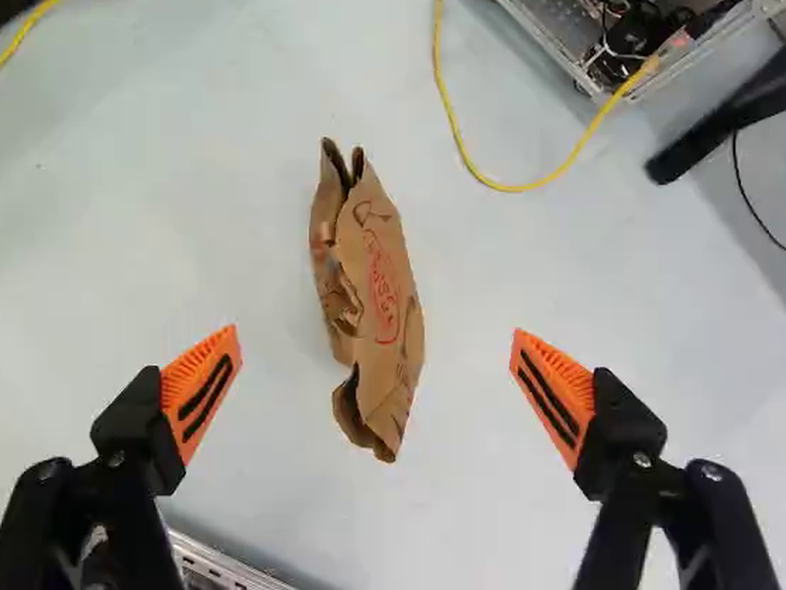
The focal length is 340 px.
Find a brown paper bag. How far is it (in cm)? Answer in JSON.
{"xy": [360, 261], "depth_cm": 41.9}
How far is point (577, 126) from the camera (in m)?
0.768
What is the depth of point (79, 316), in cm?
64.8
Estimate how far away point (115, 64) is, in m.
0.690
